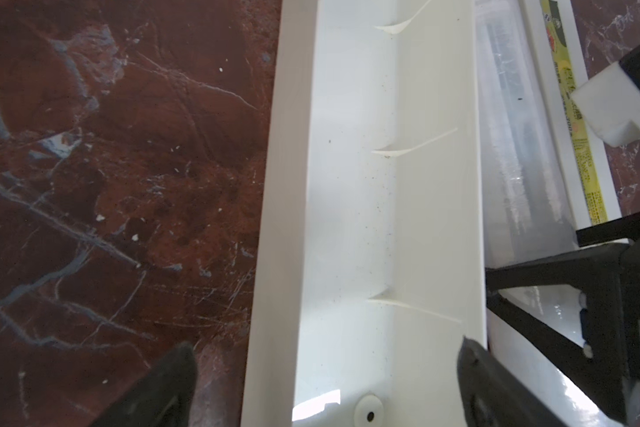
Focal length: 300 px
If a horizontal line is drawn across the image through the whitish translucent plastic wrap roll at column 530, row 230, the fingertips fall below it.
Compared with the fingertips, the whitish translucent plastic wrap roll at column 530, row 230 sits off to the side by 120 mm right.
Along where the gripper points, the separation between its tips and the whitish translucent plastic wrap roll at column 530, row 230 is 81 mm.
